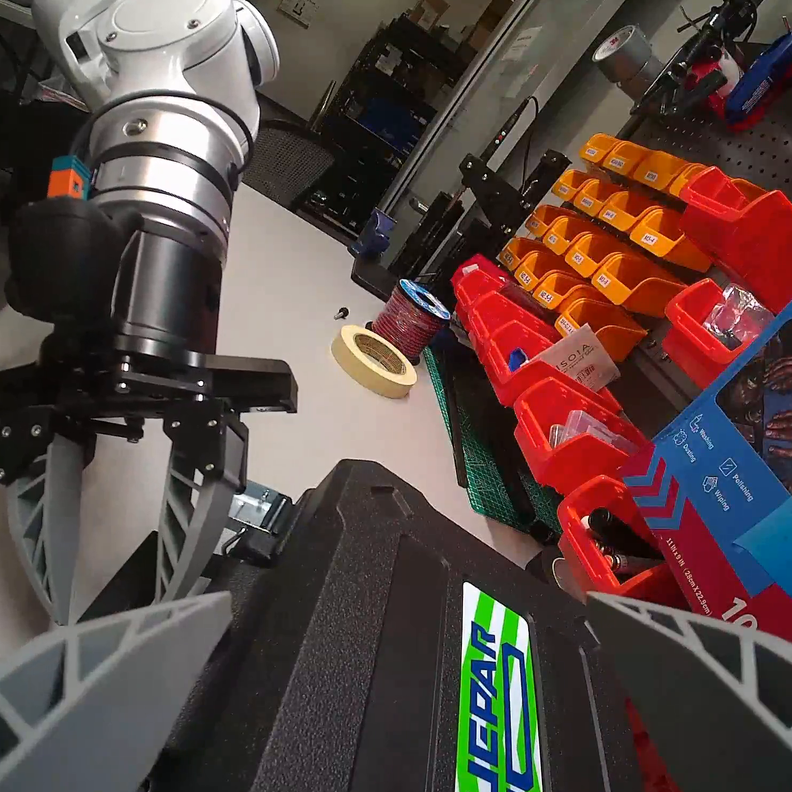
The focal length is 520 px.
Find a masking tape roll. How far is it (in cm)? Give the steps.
Location: (368, 357)
Edge pixels: (335, 337), (411, 387)
Size in pixels = √((411 - 335)² + (387 - 337)²) = 91 px
Physical size ≈ 11.1 cm
Distance from the camera = focal length × physical size / size in pixels = 520 × 11.1 / 91 = 63.4 cm
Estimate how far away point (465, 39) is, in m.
3.86
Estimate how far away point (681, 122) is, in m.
0.78
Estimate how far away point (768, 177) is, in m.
0.59
